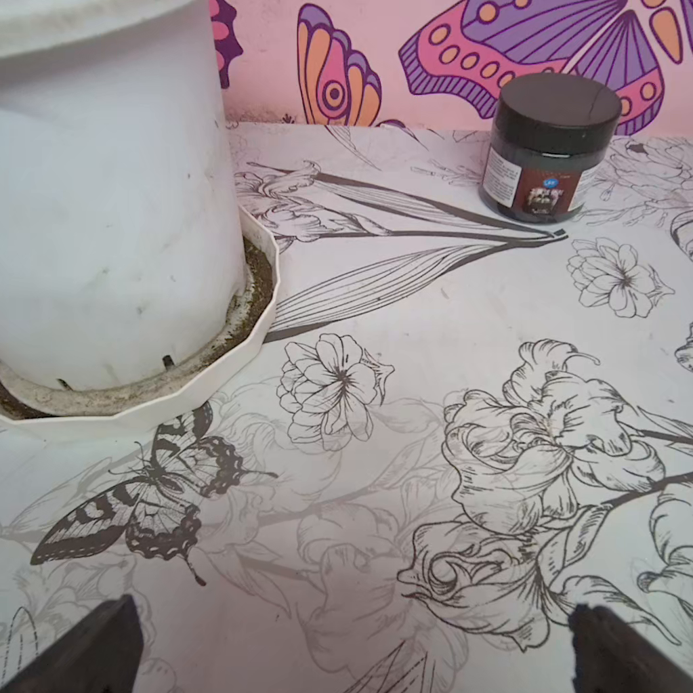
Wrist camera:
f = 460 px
- Is the black jar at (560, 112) on the gripper's right or left side?
= right
- Is the white pot at (27, 157) on the gripper's right or left side?
= left
- After going 4 cm forward, am I still short of the white pot at (27, 157)?
= yes
- How far ahead, along the approach direction, is the black jar from the gripper fingers in cm?
= 23.1
- As seen by the hand camera, should the hand move up or down to line up on the black jar?
= up
- Determine the vertical component, in the gripper camera image, of the white pot at (27, 157)'s offset from the gripper's pointing line. I need it in cm.
= up by 8.0
